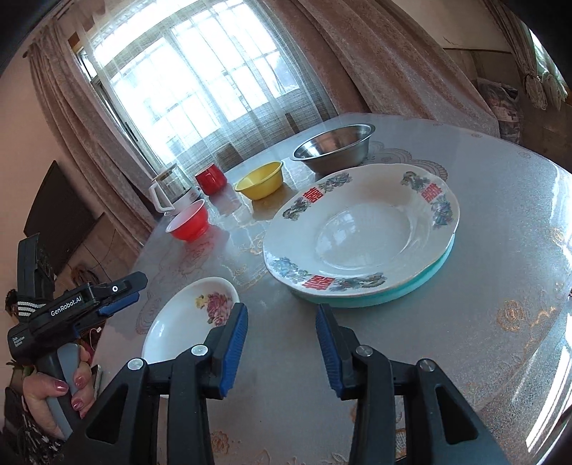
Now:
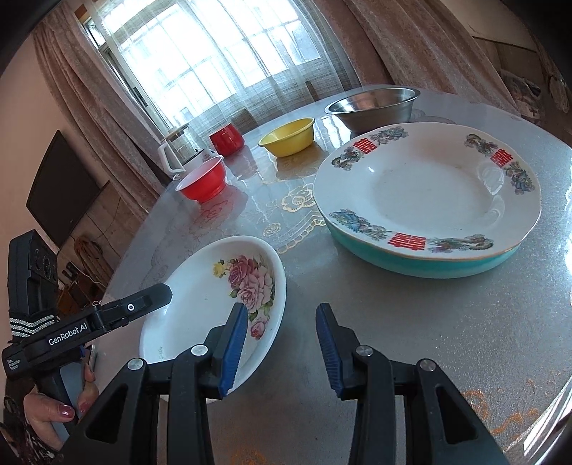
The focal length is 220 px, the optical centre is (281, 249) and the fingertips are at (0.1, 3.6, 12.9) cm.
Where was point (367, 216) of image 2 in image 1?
[299, 262]
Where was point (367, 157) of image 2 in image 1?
[313, 206]
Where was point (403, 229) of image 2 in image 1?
[322, 271]
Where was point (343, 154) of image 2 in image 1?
[294, 205]
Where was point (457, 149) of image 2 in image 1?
[393, 188]
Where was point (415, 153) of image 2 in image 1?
[357, 197]
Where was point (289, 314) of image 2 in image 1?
[255, 342]
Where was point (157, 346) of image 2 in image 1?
[155, 357]
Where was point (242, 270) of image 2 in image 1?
[216, 302]
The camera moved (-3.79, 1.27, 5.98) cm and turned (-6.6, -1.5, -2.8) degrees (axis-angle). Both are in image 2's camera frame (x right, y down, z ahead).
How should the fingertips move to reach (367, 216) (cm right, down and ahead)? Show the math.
Match in image 1: (299, 262)
Lens distortion: too large to triangulate
Estimated depth ≈ 15.6 cm
Right of the camera ≈ 6.5 cm
Down from the camera ≈ -2.5 cm
From the fingertips = (right, down, depth) − fingertips = (6.5, -2.5, 15.6) − (0.1, 3.6, 12.9) = (6.4, -6.1, 2.7) cm
Between the fingers? no
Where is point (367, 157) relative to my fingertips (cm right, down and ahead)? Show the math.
Match in image 1: (313, 206)
Lens distortion: too large to triangulate
Estimated depth ≈ 20.0 cm
Right of the camera ≈ 8.8 cm
Down from the camera ≈ -9.5 cm
From the fingertips = (right, down, depth) − fingertips = (8.8, -9.5, 20.0) − (0.1, 3.6, 12.9) = (8.7, -13.1, 7.1) cm
Between the fingers? no
